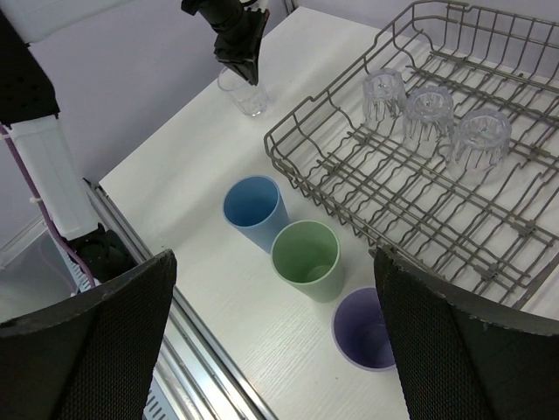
Q: To reach the rack seen at column 486, row 236, which way would the lilac cup seen at column 360, row 332 need to slide across the image, right or left? Format: JSON
A: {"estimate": "right"}
Q: From the camera's view, does the green cup seen at column 306, row 248 sit to the right or to the left of the rack seen at column 486, row 236? Format: JSON
A: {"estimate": "left"}
Q: If the rack seen at column 486, row 236 stays put, which way does the blue cup seen at column 253, row 203 go to reach it, right or left? Format: JSON
A: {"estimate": "right"}
Q: Judging by the image, which way, down or up, should the rack seen at column 486, row 236 go to reach the lilac cup seen at column 360, row 332? Format: JSON
A: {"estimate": "down"}
Q: Which direction in the image, down or up, should the green cup seen at column 306, row 248 be moved toward the lilac cup seen at column 360, row 332? Format: JSON
A: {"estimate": "down"}
Q: Considering only the image's vertical axis, to reach the blue cup seen at column 253, row 203, which way does the lilac cup seen at column 360, row 332 need to move? Format: JSON
A: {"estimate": "up"}
